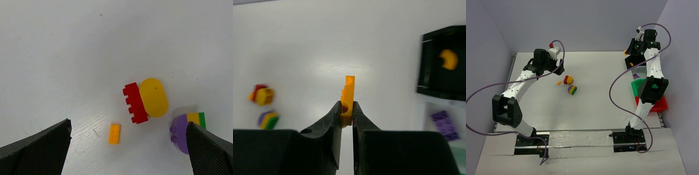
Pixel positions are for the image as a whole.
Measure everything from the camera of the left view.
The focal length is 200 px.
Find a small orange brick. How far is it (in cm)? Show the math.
Position in the image: (114, 133)
Opposite edges: (113, 144), (115, 124)
Apparent size = sqrt((115 - 113)^2 + (144 - 124)^2) = 20 px
True size ≈ 3.2 cm
Depth = focal length * true size / apparent size = 200 * 3.2 / 20 = 32.0 cm
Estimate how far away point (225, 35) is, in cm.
36.7
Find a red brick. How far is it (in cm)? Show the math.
Position in the image: (135, 103)
Opposite edges: (128, 84), (141, 122)
Apparent size = sqrt((141 - 128)^2 + (122 - 84)^2) = 40 px
True size ≈ 6.3 cm
Depth = focal length * true size / apparent size = 200 * 6.3 / 40 = 31.5 cm
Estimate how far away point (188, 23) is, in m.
0.37
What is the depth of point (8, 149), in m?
0.09
